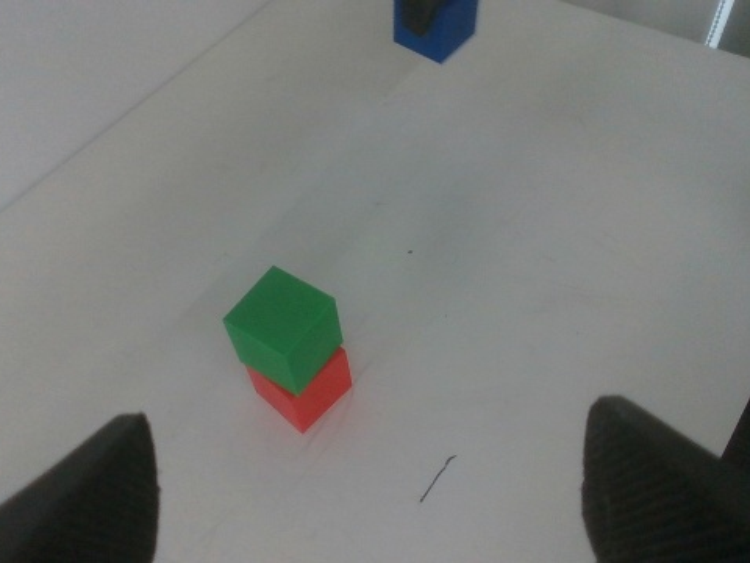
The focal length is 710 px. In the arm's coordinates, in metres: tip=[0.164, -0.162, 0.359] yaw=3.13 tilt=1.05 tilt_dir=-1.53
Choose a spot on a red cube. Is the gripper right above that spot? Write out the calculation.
Red cube: at (310, 394)
Where the gripper would land: below the picture
Offset right in the picture ≈ -0.061 m
Offset up in the picture ≈ 0.188 m
Picture right, in the arm's axes = (cos(yaw), sin(yaw)) = (cos(3.13), sin(3.13)) = (-1.000, 0.012)
Picture up, in the arm's axes = (-sin(yaw), cos(yaw)) = (-0.012, -1.000)
Move = offset right × picture right + offset up × picture up = -0.061 × (-1.000, 0.012) + 0.188 × (-0.012, -1.000) = (0.059, -0.189) m
Target = tip + move = (0.164, -0.162) + (0.059, -0.189) = (0.223, -0.351) m
Length of the move = √(0.059² + (-0.189)²) = 0.198 m
Lined up (within 0.02 m)? 0.198 ≥ 0.02, so no
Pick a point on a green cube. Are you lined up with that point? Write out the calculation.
Green cube: at (282, 326)
Where the gripper would land: below the picture
Offset right in the picture ≈ -0.067 m
Offset up in the picture ≈ 0.195 m
Picture right, in the arm's axes = (cos(yaw), sin(yaw)) = (cos(3.13), sin(3.13)) = (-1.000, 0.012)
Picture up, in the arm's axes = (-sin(yaw), cos(yaw)) = (-0.012, -1.000)
Move = offset right × picture right + offset up × picture up = -0.067 × (-1.000, 0.012) + 0.195 × (-0.012, -1.000) = (0.065, -0.196) m
Target = tip + move = (0.164, -0.162) + (0.065, -0.196) = (0.229, -0.358) m
Length of the move = √(0.065² + (-0.196)²) = 0.206 m
Lined up (within 0.02 m)? 0.206 ≥ 0.02, so no
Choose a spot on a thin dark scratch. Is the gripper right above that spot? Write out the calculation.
Thin dark scratch: at (435, 479)
Where the gripper would land: below the picture
Offset right in the picture ≈ 0.016 m
Offset up in the picture ≈ 0.145 m
Picture right, in the arm's axes = (cos(yaw), sin(yaw)) = (cos(3.13), sin(3.13)) = (-1.000, 0.012)
Picture up, in the arm's axes = (-sin(yaw), cos(yaw)) = (-0.012, -1.000)
Move = offset right × picture right + offset up × picture up = 0.016 × (-1.000, 0.012) + 0.145 × (-0.012, -1.000) = (-0.018, -0.145) m
Target = tip + move = (0.164, -0.162) + (-0.018, -0.145) = (0.146, -0.307) m
Length of the move = √((-0.018)² + (-0.145)²) = 0.146 m
Lined up (within 0.02 m)? 0.146 ≥ 0.02, so no
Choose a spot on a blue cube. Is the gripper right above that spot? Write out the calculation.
Blue cube: at (453, 32)
Where the gripper would land: below the picture
Offset right in the picture ≈ 0.055 m
Offset up in the picture ≈ 0.386 m
Picture right, in the arm's axes = (cos(yaw), sin(yaw)) = (cos(3.13), sin(3.13)) = (-1.000, 0.012)
Picture up, in the arm's axes = (-sin(yaw), cos(yaw)) = (-0.012, -1.000)
Move = offset right × picture right + offset up × picture up = 0.055 × (-1.000, 0.012) + 0.386 × (-0.012, -1.000) = (-0.060, -0.385) m
Target = tip + move = (0.164, -0.162) + (-0.060, -0.385) = (0.104, -0.547) m
Length of the move = √((-0.060)² + (-0.385)²) = 0.390 m
Lined up (within 0.02 m)? 0.390 ≥ 0.02, so no
